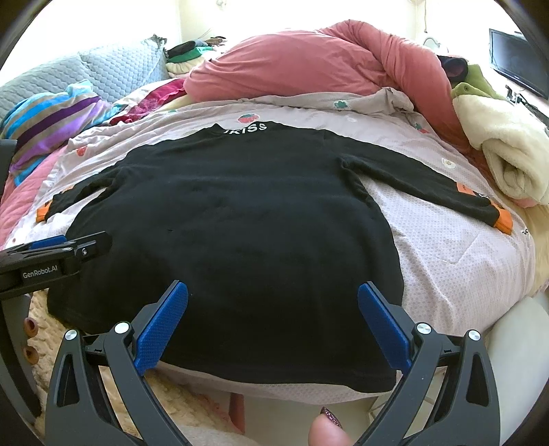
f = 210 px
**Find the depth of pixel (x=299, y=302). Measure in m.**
0.158

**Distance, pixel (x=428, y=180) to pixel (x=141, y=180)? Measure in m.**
0.483

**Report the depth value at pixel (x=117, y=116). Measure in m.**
0.662

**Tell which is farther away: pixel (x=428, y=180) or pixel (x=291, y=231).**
pixel (x=428, y=180)

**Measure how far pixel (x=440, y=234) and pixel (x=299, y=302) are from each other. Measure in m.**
0.190

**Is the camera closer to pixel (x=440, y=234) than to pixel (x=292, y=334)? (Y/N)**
N

